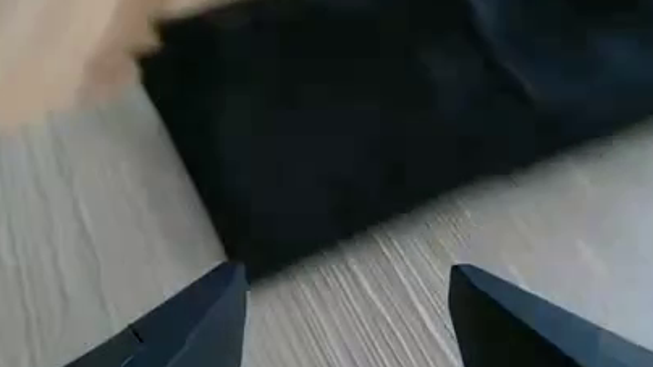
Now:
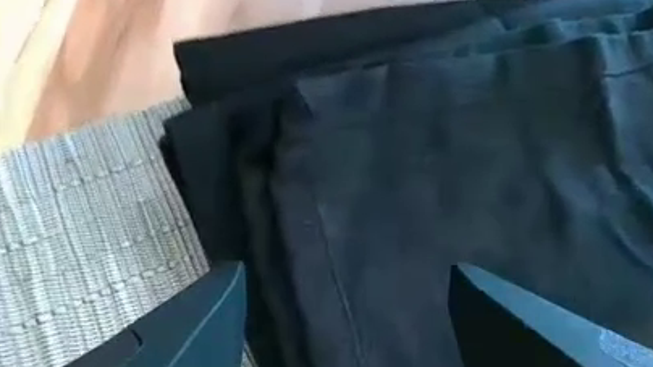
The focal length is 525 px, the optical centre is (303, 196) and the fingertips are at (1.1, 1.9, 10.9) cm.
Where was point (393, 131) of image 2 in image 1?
[295, 46]
